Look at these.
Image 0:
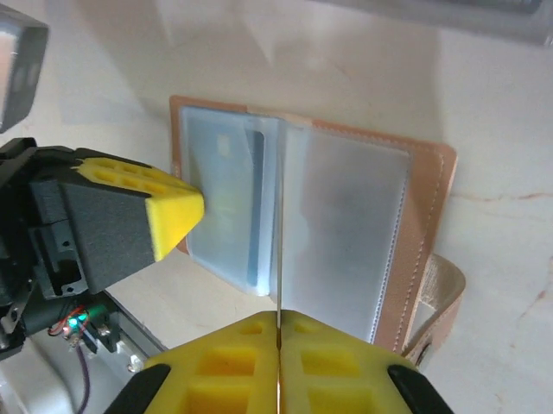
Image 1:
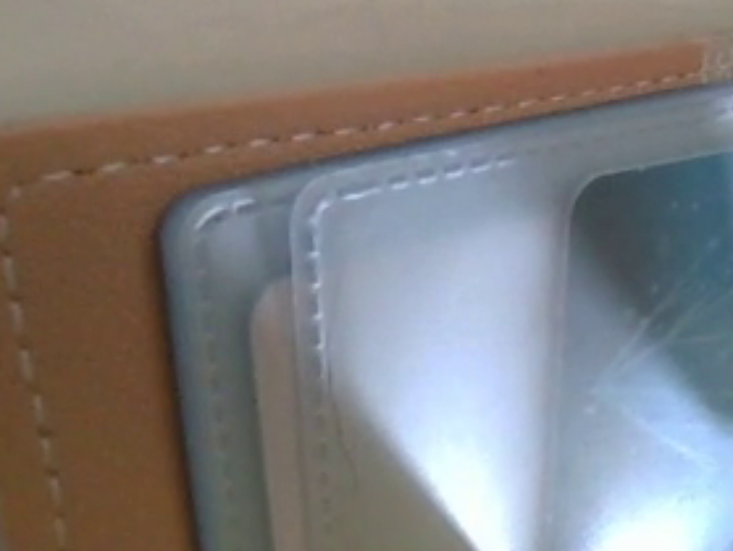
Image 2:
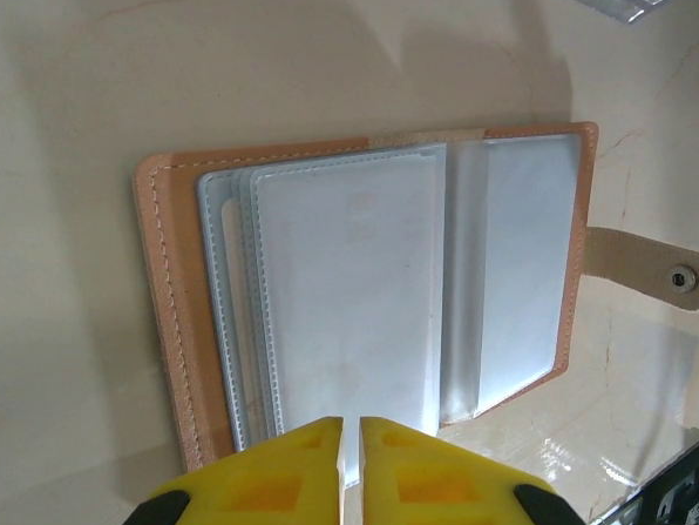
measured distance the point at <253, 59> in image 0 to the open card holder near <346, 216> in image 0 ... 8.6 centimetres.
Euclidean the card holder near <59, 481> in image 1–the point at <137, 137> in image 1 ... 2.2 centimetres.
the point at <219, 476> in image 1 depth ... 7.1 centimetres.
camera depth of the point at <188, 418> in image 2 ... 11.1 centimetres.
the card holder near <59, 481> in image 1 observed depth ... 6.8 centimetres.
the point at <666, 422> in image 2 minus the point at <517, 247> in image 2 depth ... 14.8 centimetres.
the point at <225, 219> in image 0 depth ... 18.1 centimetres.
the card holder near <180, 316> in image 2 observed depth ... 10.5 centimetres.
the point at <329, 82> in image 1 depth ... 7.4 centimetres.
